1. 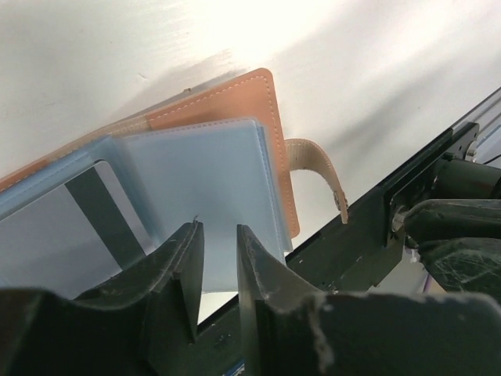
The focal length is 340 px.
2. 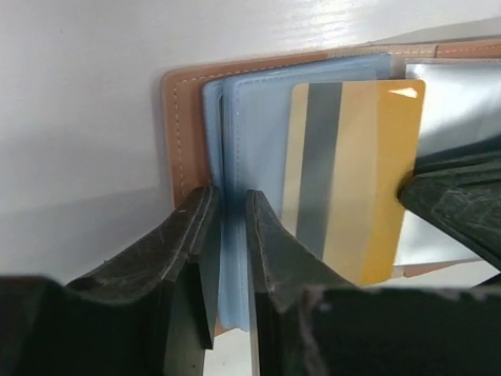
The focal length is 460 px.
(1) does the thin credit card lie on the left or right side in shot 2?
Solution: right
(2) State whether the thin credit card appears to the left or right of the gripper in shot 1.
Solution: left
